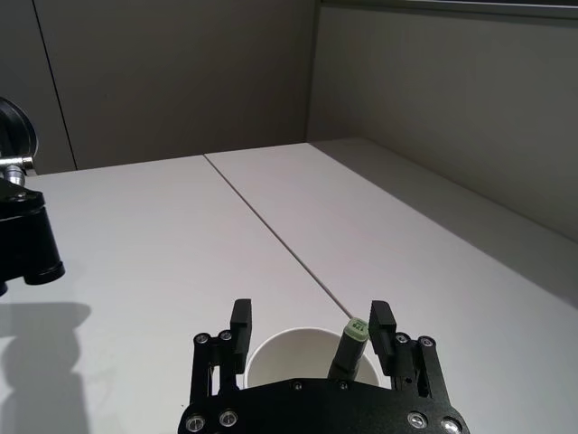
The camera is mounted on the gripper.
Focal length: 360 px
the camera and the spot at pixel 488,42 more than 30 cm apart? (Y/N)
Y
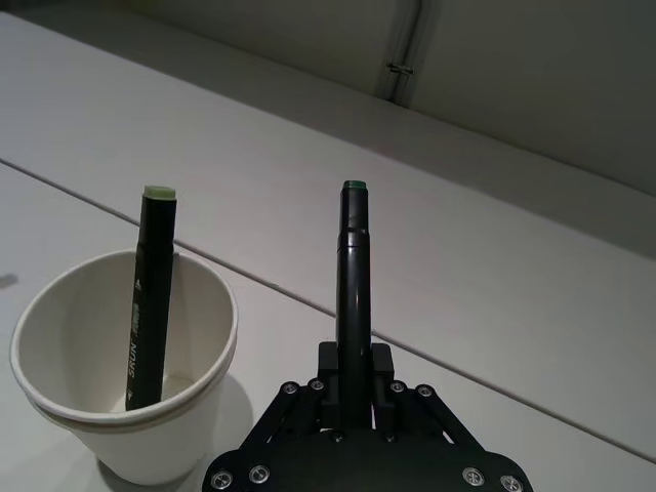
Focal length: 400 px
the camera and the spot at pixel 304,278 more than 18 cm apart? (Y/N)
Y
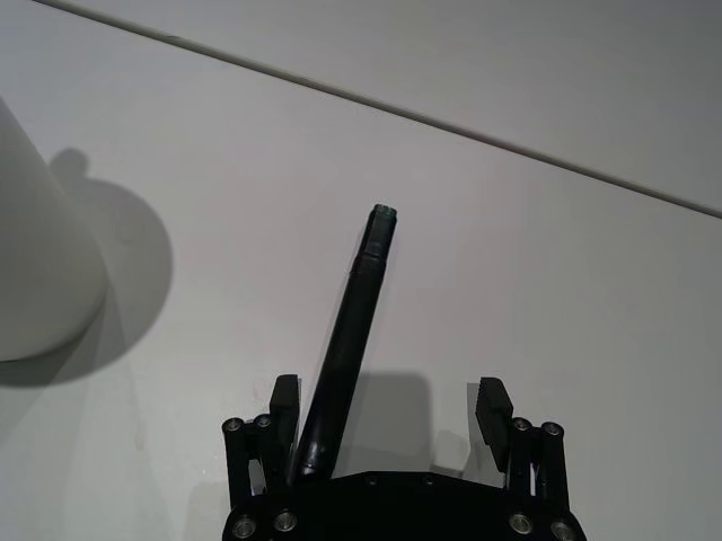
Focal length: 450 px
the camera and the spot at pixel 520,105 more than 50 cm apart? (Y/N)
N
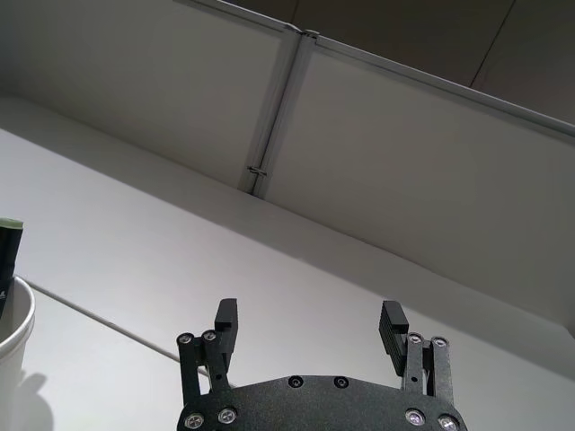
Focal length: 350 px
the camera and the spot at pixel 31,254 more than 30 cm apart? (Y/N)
Y
